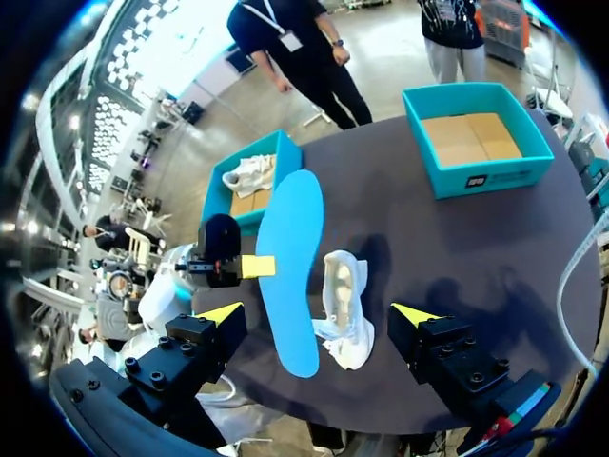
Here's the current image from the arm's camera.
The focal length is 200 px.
Prompt: If I'm looking through this camera, how far away is the point at (x=184, y=372), in centimeters?
Response: 4.0

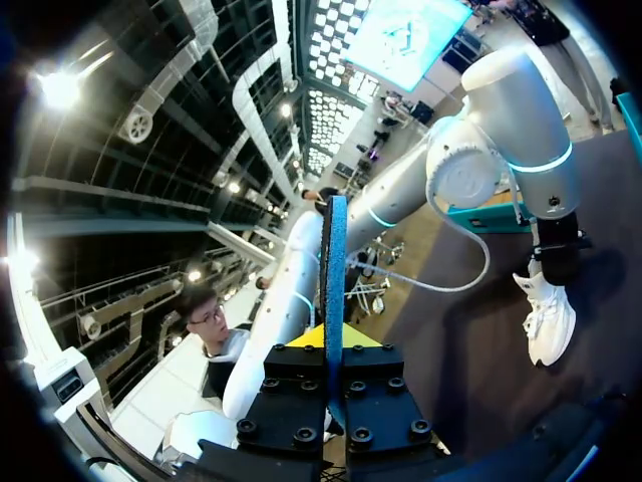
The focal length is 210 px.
Prompt: If I'm looking through this camera, how far away is the point at (x=168, y=193), in centimeters?
Response: 422.2

